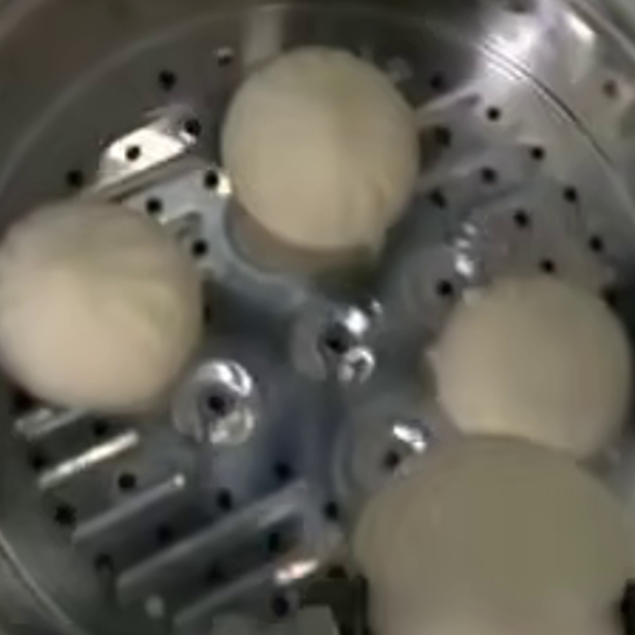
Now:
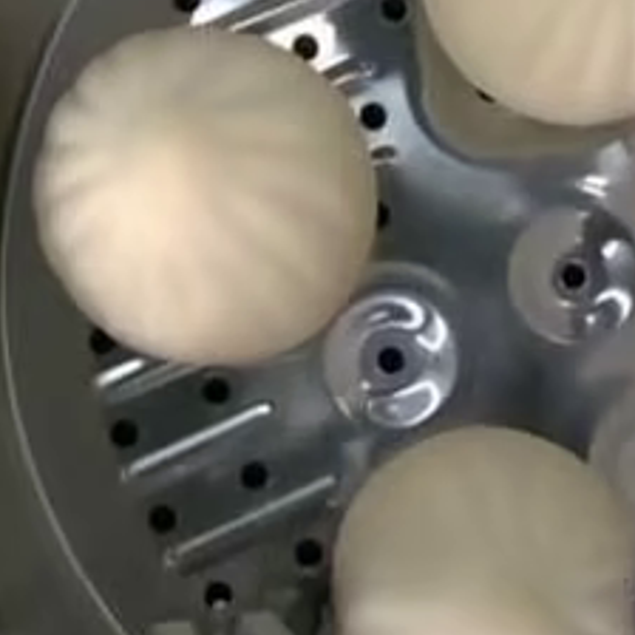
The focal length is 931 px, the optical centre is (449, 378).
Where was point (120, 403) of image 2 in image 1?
[34, 439]
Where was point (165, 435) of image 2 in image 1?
[64, 458]
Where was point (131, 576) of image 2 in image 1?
[45, 554]
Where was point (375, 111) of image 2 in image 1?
[200, 245]
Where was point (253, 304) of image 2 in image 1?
[126, 370]
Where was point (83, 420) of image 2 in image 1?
[10, 451]
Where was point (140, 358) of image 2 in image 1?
[49, 409]
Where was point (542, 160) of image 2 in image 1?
[310, 269]
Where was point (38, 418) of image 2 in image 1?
out of view
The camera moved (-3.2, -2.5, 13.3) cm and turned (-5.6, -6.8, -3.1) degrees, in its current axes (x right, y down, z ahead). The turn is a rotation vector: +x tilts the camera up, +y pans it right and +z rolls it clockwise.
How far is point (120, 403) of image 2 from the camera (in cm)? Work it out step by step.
In image 1: (34, 439)
Lens distortion: small
With the camera's turn undone = (34, 439) rotated by (5.6, 6.8, 3.1) degrees = (160, 329)
Shift in y = 329 − 403 = -74 px
Pixels from centre = 329 − 378 = -49 px
Depth = (focal length × move down − pixels from centre × move ahead) ÷ shift = (931 × (-2.5) − (-49) × 13.3) ÷ (-74) = (-2327.5 − (-651.7)) ÷ (-74) = -1675.8 ÷ (-74) = 22.6 cm
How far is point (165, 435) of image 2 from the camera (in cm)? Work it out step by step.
In image 1: (64, 458)
Lens distortion: small
With the camera's turn undone = (64, 458) rotated by (5.6, 6.8, 3.1) degrees = (188, 348)
Shift in y = 348 − 435 = -87 px
Pixels from centre = 348 − 378 = -30 px
Depth = (focal length × move down − pixels from centre × move ahead) ÷ shift = (931 × (-2.5) − (-30) × 13.3) ÷ (-87) = (-2327.5 − (-399)) ÷ (-87) = -1928.5 ÷ (-87) = 22.2 cm
